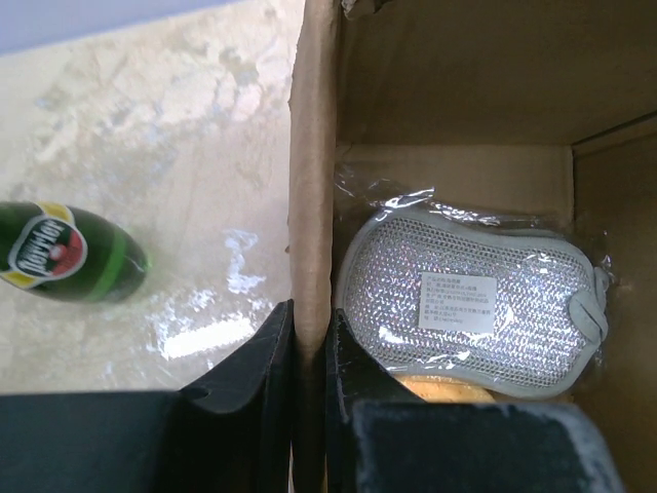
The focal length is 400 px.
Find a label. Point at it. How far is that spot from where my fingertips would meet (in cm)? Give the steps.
Where the fingertips would meet: at (312, 316), depth ≈ 14.8 cm
Label: at (457, 303), depth ≈ 22.4 cm
Forward = object depth − fingertip depth = 22.4 − 14.8 = 7.6 cm
Right of the fingertips ≈ 7.6 cm
Down from the fingertips ≈ 0.6 cm
Total distance = √(forward² + right² + down²) = √(7.6² + 7.6² + 0.6²) = 10.8 cm
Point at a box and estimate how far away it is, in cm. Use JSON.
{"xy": [507, 105], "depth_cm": 20.7}
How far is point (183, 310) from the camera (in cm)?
34.8
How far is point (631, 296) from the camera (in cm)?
22.8
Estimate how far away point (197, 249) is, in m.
0.359
